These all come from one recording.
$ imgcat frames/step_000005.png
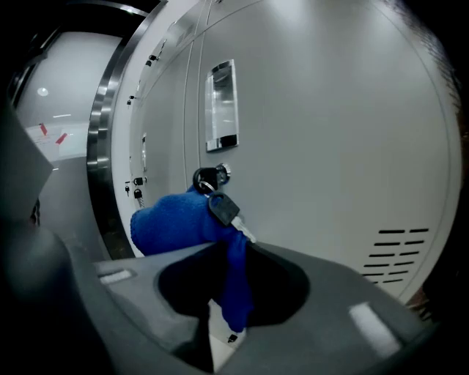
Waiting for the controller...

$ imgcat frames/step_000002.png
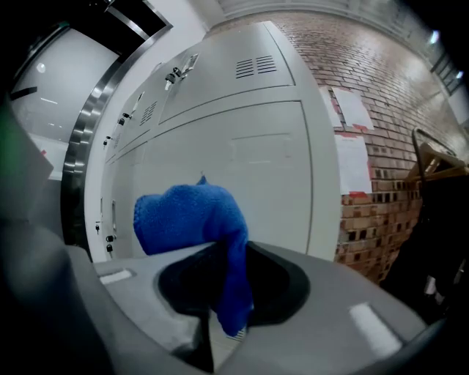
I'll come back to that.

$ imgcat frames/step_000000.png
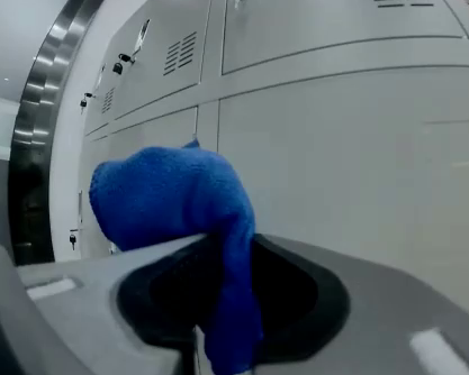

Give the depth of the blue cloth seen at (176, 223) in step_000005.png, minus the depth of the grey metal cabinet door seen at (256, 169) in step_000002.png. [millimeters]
-34 millimetres.

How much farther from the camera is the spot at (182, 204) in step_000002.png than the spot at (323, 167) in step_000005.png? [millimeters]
23 millimetres.

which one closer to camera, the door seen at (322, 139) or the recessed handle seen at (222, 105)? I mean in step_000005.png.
The door.

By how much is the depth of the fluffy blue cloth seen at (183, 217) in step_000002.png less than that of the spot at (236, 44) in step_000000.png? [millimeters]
63 millimetres.

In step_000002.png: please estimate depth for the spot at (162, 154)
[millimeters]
173 millimetres.

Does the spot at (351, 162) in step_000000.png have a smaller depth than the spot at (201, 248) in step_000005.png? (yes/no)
No.

